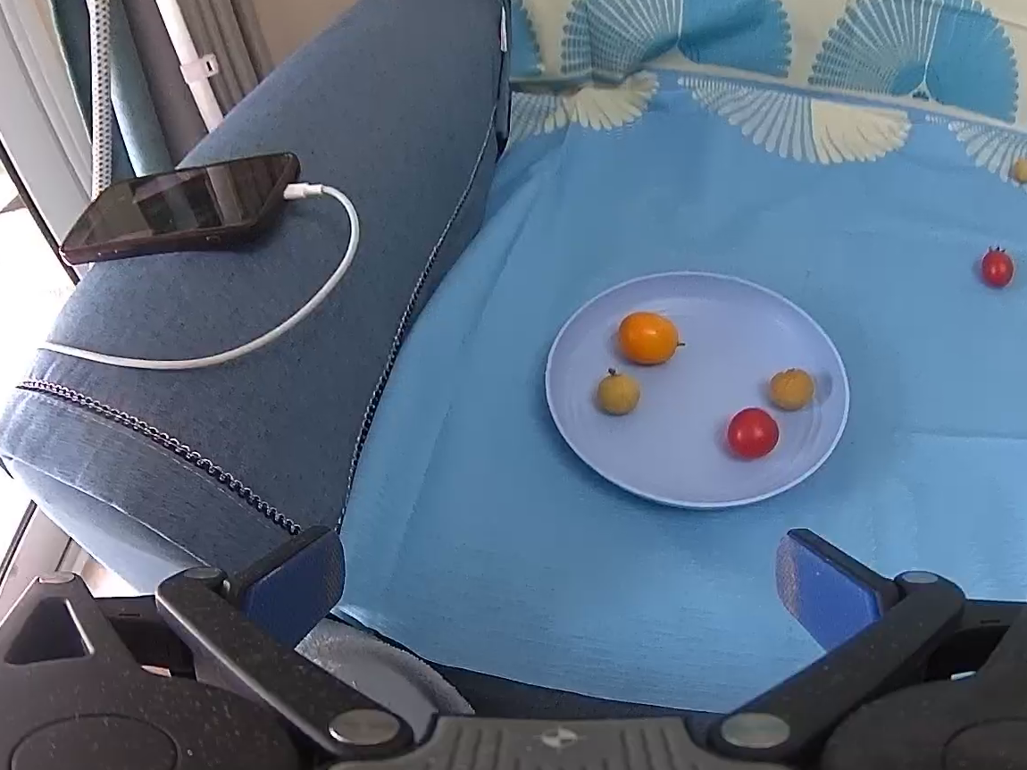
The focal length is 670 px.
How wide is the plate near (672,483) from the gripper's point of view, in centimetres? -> 18.9 cm.
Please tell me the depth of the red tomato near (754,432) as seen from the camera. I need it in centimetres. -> 37.1 cm.
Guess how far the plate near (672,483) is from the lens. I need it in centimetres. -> 37.2 cm.
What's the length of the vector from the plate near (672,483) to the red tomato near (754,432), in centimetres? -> 5.5 cm.
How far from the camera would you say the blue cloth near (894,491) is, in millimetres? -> 362 mm.
